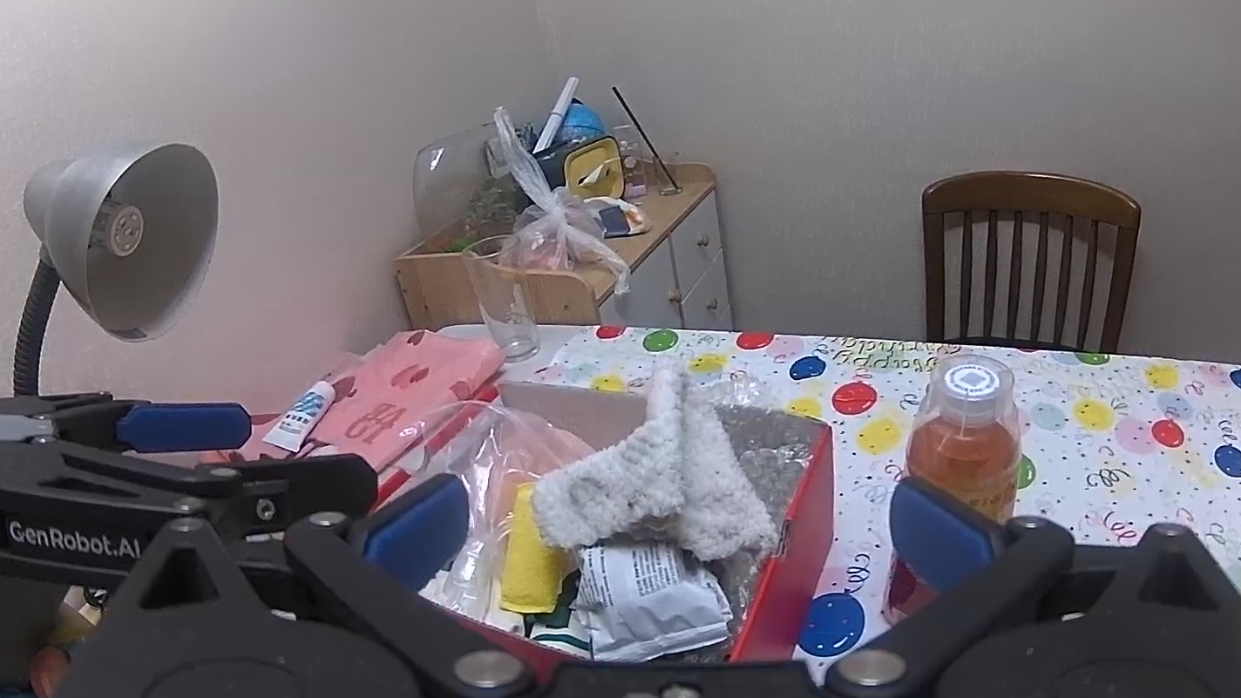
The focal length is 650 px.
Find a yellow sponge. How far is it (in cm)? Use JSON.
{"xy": [534, 567], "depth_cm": 39.4}
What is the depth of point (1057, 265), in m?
1.174
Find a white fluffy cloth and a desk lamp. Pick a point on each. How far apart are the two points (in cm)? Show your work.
White fluffy cloth: pixel (675, 481), depth ≈ 32.2 cm
Desk lamp: pixel (162, 225), depth ≈ 34.3 cm
Difference across the image ≈ 39.2 cm
Depth difference = 34.3 - 32.2 = 2.1 cm
Total distance = √(difference across the image² + depth difference²) = √(39.2² + 2.1²) = 39.3 cm
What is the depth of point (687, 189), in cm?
130.2
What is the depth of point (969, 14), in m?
1.036
